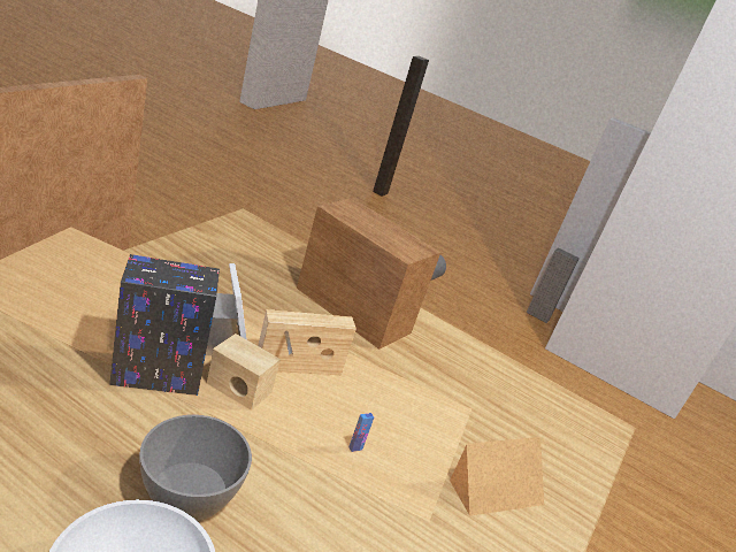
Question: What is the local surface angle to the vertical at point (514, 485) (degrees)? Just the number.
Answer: 40

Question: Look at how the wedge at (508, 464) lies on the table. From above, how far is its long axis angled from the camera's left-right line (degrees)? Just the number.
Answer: 21

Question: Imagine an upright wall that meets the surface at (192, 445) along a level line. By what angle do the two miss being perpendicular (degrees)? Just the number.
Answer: 70

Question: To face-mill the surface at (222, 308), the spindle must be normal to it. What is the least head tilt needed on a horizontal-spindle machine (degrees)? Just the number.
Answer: 90

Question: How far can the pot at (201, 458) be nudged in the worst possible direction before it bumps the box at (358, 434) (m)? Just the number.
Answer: 0.14

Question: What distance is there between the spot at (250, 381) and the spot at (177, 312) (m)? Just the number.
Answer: 0.12

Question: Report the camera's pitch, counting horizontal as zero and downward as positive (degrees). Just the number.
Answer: 29

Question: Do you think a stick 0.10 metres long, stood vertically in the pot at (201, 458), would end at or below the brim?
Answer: No.

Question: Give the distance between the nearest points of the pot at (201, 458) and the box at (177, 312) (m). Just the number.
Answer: 0.09

